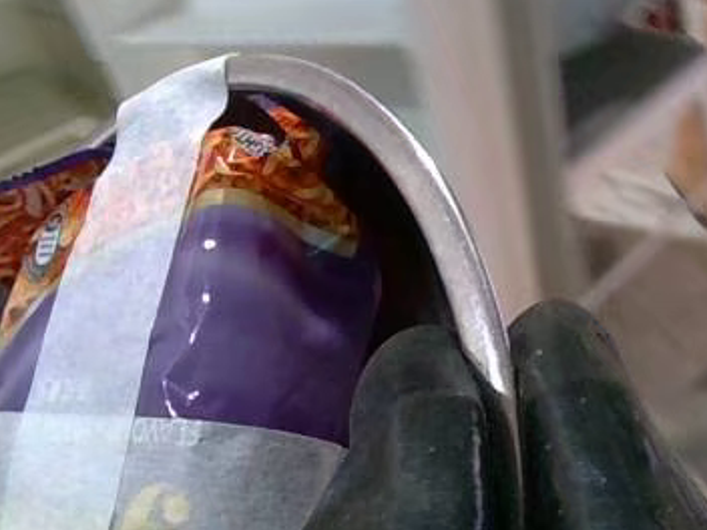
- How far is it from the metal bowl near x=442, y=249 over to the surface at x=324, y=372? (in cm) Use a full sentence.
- Measured point to point, the metal bowl near x=442, y=249 and the surface at x=324, y=372 are 2.7 centimeters apart.
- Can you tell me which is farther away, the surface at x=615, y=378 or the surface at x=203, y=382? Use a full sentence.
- Measured from the camera, the farther of the surface at x=615, y=378 and the surface at x=203, y=382 is the surface at x=203, y=382.
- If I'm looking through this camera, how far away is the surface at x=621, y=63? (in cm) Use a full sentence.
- The depth at the surface at x=621, y=63 is 93.8 centimeters.
